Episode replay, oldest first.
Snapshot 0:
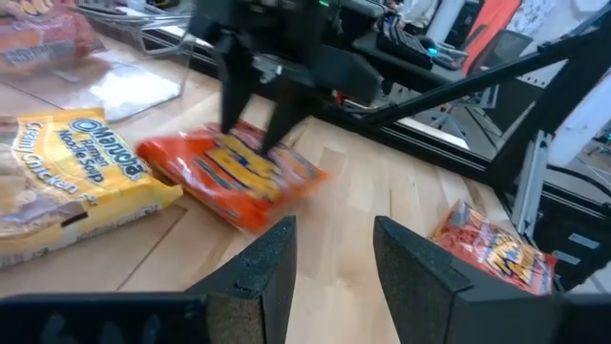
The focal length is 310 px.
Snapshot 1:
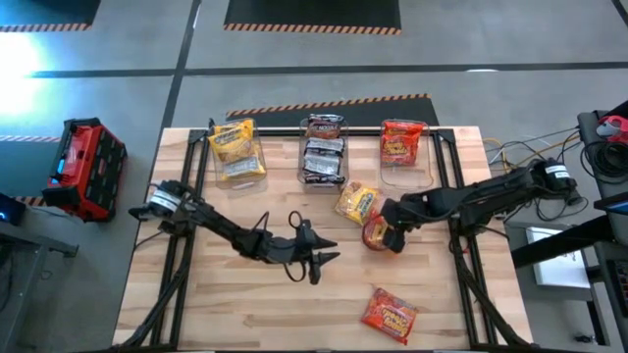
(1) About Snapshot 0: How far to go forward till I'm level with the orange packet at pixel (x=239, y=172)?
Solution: 0.147 m.
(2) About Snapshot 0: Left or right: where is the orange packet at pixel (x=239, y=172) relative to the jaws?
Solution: Left.
